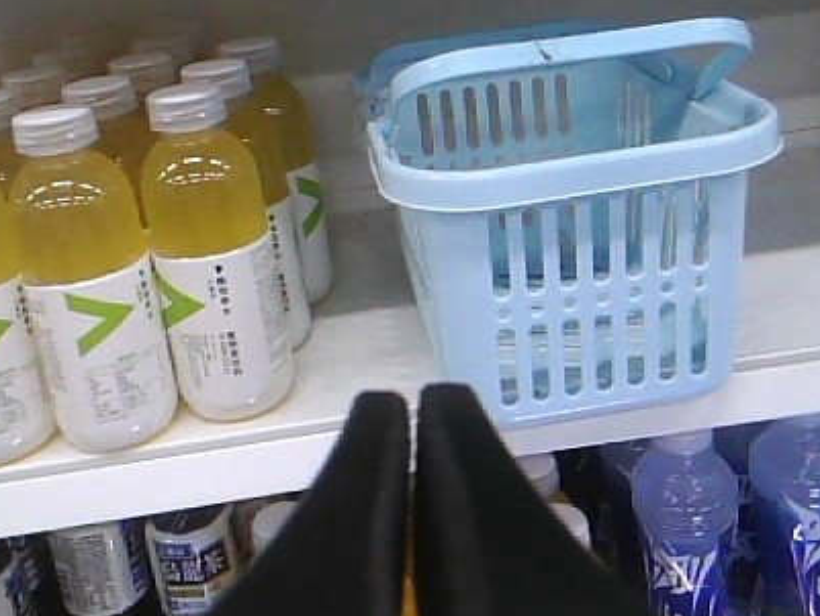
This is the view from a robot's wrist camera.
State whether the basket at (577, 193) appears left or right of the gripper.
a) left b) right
b
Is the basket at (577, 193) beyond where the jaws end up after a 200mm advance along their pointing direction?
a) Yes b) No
a
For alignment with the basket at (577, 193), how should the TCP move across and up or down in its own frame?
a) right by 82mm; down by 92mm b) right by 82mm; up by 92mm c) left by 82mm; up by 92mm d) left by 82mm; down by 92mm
a
